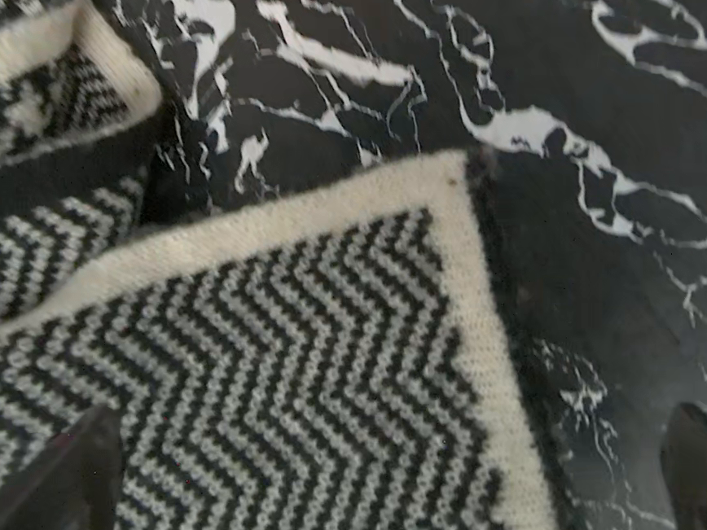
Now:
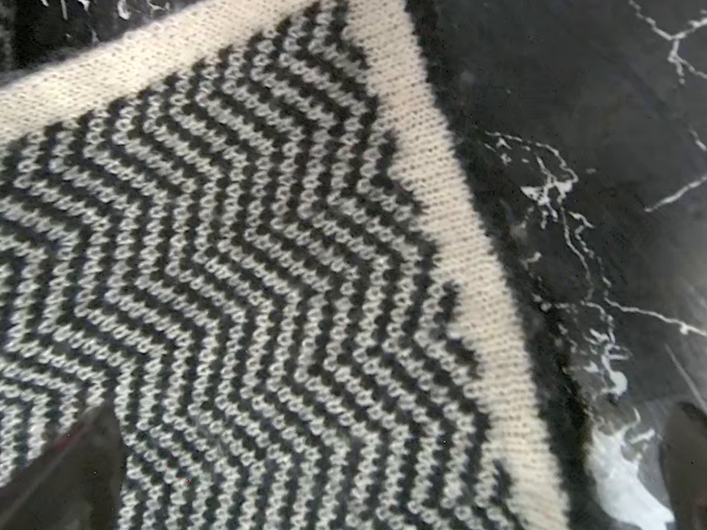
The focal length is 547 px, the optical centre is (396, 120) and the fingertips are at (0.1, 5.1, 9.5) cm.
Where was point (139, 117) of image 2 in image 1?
[244, 280]
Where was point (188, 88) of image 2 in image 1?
[289, 262]
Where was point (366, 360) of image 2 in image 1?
out of view
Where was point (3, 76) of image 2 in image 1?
[139, 230]
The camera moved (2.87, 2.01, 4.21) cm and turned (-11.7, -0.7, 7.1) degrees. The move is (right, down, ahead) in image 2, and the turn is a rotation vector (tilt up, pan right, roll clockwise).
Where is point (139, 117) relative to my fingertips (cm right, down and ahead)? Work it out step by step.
In image 1: (244, 280)
Lens distortion: small
With the camera's turn undone = (244, 280) rotated by (11.7, 0.7, -7.1) degrees = (270, 180)
Parallax in x = 270 − 139 = 131 px
Pixels from centre = 270 − 396 = -126 px
Depth = (focal length × move right − pixels from centre × move ahead) / parallax = (547 × 2.87 − (-126) × 4.21) / 131 = (1569.89 − (-530.46)) / 131 = 2100.35 / 131 = 16.0 cm
Right of the camera = (x − centre x) × depth / focal length = (139 − 396) × 16.0 / 547 = -7.5 cm
Down from the camera = (y − centre y) × depth / focal length = (117 − 120) × 16.0 / 547 = -0.1 cm
Offset = (right, down, depth) − fingertips = (-7.5, -0.1, 16.0) − (0.1, 5.1, 9.5) = (-7.6, -5.2, 6.5) cm
Between the fingers? no
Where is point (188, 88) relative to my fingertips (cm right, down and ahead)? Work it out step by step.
In image 1: (289, 262)
Lens distortion: small
With the camera's turn undone = (289, 262) rotated by (11.7, 0.7, -7.1) degrees = (310, 159)
Parallax in x = 310 − 188 = 122 px
Pixels from centre = 310 − 396 = -86 px
Depth = (focal length × move right − pixels from centre × move ahead) / parallax = (547 × 2.87 − (-86) × 4.21) / 122 = (1569.89 − (-362.06)) / 122 = 1931.95 / 122 = 15.8 cm
Right of the camera = (x − centre x) × depth / focal length = (188 − 396) × 15.8 / 547 = -6.0 cm
Down from the camera = (y − centre y) × depth / focal length = (88 − 120) × 15.8 / 547 = -0.9 cm
Offset = (right, down, depth) − fingertips = (-6.0, -0.9, 15.8) − (0.1, 5.1, 9.5) = (-6.1, -6.0, 6.3) cm
Between the fingers? no
